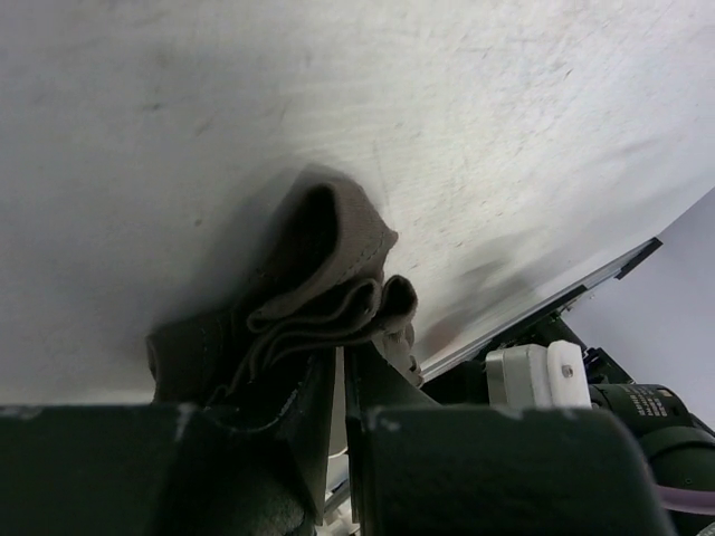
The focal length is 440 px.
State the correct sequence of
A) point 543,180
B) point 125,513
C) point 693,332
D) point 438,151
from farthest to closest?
point 693,332 → point 543,180 → point 438,151 → point 125,513

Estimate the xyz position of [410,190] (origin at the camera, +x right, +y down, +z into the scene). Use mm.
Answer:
(15, -23, 121)

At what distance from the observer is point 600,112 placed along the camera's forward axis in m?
0.155

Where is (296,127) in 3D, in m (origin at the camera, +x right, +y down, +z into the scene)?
(-0.011, -0.026, 0.080)

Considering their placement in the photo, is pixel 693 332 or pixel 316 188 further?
pixel 693 332

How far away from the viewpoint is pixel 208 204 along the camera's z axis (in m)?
0.082

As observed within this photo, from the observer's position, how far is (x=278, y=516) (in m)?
0.067

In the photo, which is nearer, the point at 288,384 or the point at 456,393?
the point at 288,384

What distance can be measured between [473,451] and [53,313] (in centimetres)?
8.1

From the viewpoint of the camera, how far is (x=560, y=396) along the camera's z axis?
18.8 centimetres

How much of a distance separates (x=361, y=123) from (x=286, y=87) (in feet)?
0.069

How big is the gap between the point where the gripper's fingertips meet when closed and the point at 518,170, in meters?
0.082

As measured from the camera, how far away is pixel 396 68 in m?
0.082

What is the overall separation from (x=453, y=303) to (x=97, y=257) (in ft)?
0.659

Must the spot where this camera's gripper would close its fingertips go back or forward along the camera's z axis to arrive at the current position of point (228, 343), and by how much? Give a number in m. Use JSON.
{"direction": "back", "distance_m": 0.037}

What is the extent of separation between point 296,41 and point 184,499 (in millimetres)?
62

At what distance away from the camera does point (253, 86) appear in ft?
0.222

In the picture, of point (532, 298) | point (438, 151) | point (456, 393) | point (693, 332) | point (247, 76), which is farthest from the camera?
point (693, 332)

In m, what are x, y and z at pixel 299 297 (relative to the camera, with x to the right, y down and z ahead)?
(-0.013, 0.006, 0.102)

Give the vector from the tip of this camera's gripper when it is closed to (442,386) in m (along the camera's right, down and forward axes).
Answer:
(0.059, 0.053, 0.121)

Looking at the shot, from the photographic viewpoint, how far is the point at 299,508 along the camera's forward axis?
0.262ft

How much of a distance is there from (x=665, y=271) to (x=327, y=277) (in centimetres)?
79.4

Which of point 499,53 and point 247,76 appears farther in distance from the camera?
point 499,53

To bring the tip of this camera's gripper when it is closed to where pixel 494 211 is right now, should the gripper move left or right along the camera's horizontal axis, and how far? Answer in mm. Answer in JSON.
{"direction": "right", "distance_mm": 60}

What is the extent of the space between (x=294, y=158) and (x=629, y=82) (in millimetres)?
132

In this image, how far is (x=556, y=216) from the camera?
23.1 centimetres

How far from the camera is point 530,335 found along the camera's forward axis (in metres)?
0.533
